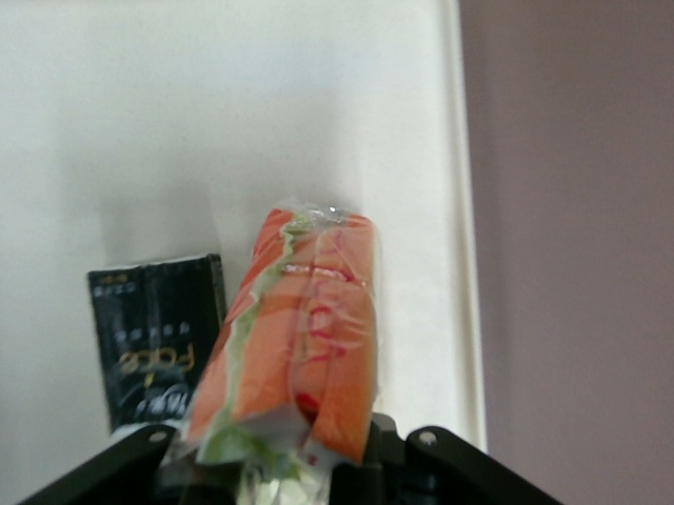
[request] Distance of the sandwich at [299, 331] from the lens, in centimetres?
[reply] Roughly 9.9 centimetres from the viewpoint.
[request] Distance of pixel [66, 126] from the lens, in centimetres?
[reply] Roughly 19.6 centimetres from the viewpoint.
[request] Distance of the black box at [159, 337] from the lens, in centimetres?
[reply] Roughly 17.2 centimetres from the viewpoint.
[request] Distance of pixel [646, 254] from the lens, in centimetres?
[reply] Roughly 20.9 centimetres from the viewpoint.
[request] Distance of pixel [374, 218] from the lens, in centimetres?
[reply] Roughly 20.2 centimetres from the viewpoint.
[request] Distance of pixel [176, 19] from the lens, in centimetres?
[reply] Roughly 19.7 centimetres from the viewpoint.
